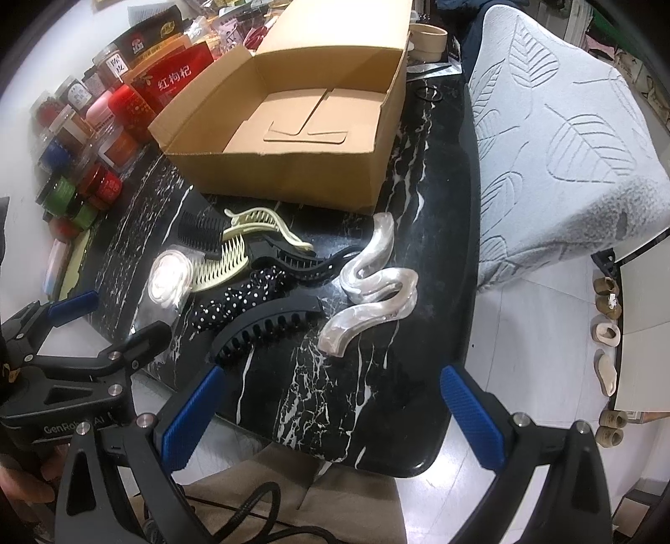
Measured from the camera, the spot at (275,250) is 23.7 cm away.
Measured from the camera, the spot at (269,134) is 30.8 cm away.
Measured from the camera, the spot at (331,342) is 19.5 cm away.
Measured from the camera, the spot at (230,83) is 26.2 cm away.
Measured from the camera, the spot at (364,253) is 20.6 cm away.
